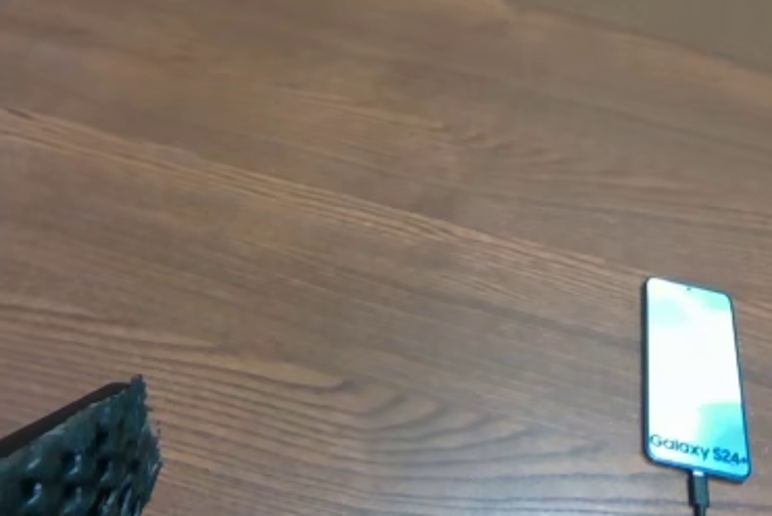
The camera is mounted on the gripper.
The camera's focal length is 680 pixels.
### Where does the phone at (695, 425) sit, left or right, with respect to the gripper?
right

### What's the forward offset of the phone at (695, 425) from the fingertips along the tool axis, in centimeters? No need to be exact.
29

